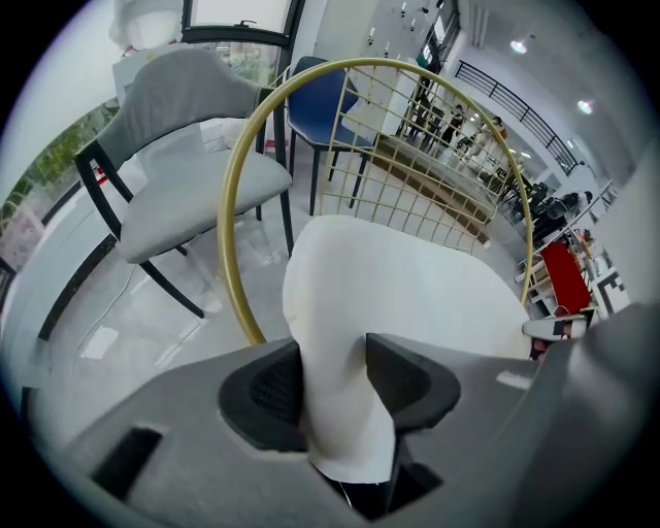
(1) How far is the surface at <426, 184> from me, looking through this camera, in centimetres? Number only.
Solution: 142.6
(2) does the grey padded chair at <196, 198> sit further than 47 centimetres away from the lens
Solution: No
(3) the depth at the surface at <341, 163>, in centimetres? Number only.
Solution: 135.9
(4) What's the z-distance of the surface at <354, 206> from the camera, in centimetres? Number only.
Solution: 104.1
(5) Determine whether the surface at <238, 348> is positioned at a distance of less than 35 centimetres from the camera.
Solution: No
